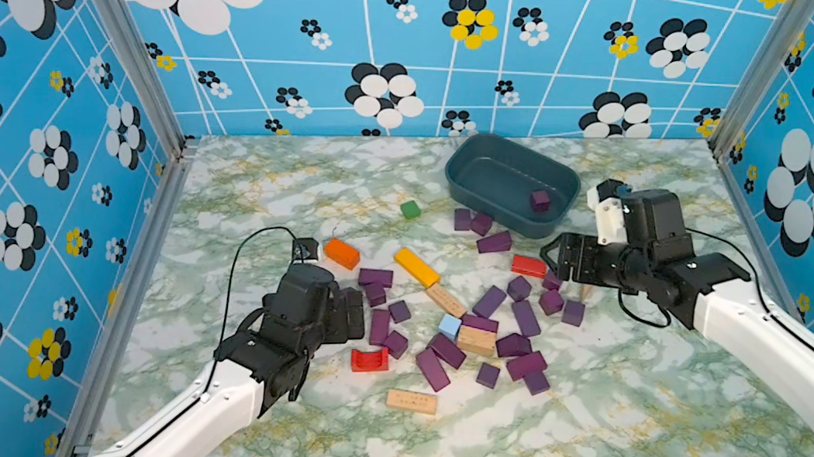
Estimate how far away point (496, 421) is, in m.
0.864
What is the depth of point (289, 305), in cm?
65.1
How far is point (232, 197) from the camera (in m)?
1.143
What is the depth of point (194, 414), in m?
0.518
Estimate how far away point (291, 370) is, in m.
0.620
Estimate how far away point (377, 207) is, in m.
1.123
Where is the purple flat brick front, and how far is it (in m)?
(518, 366), 0.917 m
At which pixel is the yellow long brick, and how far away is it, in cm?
(416, 267), 103.0 cm
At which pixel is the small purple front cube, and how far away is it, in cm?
(487, 376), 89.9 cm
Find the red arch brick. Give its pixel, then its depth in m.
(360, 362), 0.898 m
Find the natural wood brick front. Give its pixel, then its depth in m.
(403, 399), 0.871 m
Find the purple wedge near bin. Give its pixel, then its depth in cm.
(501, 241), 107.1 cm
